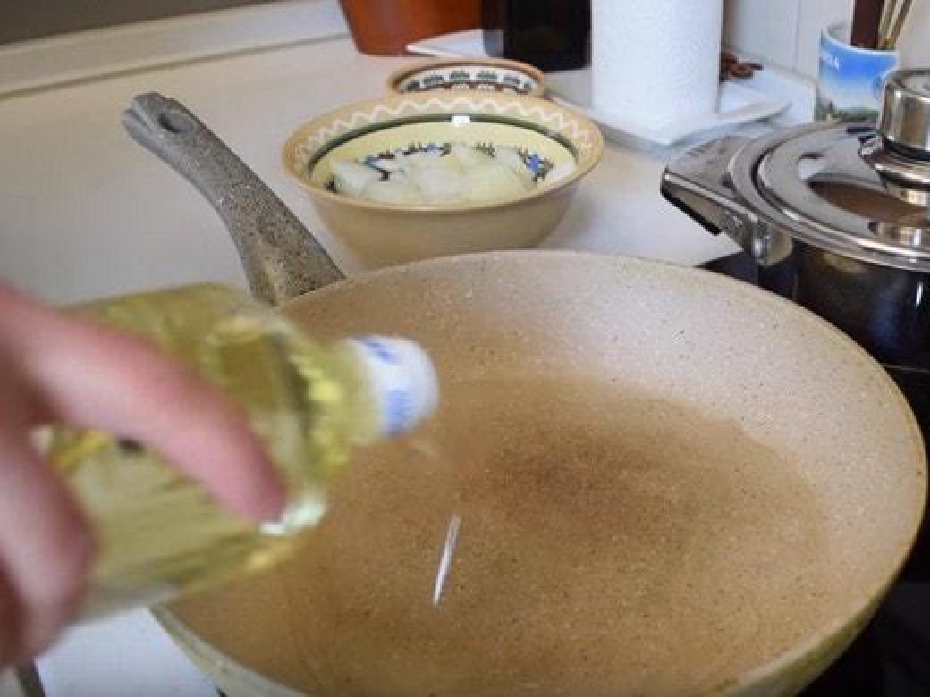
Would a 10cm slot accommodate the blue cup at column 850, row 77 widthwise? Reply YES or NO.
YES

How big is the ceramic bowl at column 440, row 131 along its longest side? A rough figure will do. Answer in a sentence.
The actual length of the ceramic bowl at column 440, row 131 is close to 7in.

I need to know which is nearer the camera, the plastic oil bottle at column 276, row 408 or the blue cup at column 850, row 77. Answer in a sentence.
The nearer to the camera, of the plastic oil bottle at column 276, row 408 and the blue cup at column 850, row 77, is the plastic oil bottle.

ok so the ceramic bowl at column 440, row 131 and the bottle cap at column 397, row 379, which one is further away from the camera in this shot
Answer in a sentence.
For the ceramic bowl at column 440, row 131 versus the bottle cap at column 397, row 379, the deeper object is the ceramic bowl.

